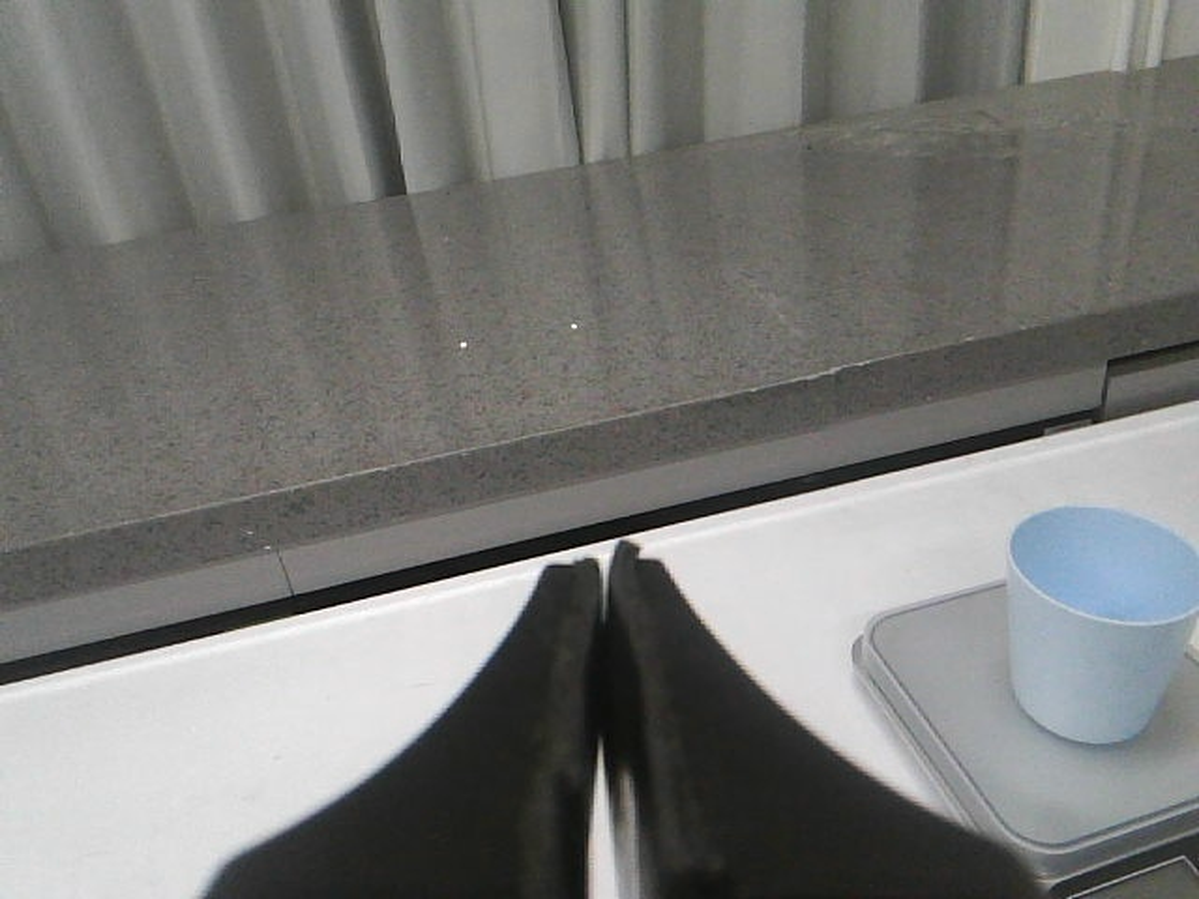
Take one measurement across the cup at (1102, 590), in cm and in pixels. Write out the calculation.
Real size ≈ 10.0 cm
Opposite edges: (1102, 508), (1102, 742)
Size in the image = 742 - 508 = 234 px
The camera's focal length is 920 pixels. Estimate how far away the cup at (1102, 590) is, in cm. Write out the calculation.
Depth = focal length × real size / size in the image = 920 × 10.0 / 234 = 39.3 cm
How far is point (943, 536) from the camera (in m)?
0.590
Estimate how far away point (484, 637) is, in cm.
55.6
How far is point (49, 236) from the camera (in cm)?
108.3
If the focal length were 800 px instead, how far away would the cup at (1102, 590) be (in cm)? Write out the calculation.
Depth = focal length × real size / size in the image = 800 × 10.0 / 234 = 34.2 cm
